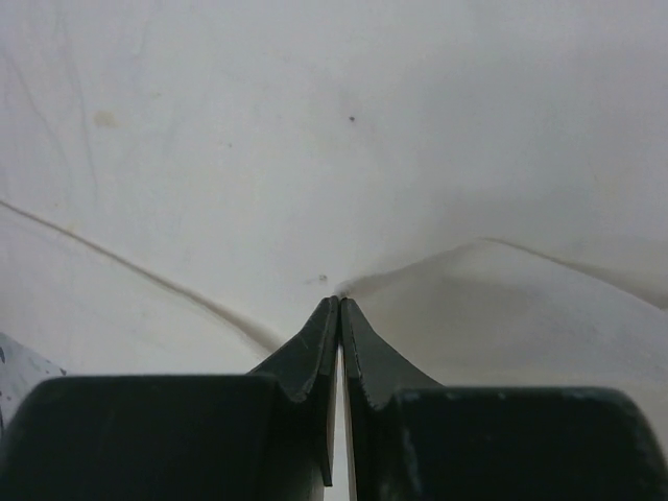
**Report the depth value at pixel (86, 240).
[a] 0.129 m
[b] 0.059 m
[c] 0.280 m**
c

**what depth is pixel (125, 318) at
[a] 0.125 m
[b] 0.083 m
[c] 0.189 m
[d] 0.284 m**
d

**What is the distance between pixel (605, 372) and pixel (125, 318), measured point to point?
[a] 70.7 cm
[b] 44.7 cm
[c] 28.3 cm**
c

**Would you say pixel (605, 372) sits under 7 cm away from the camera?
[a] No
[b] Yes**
a

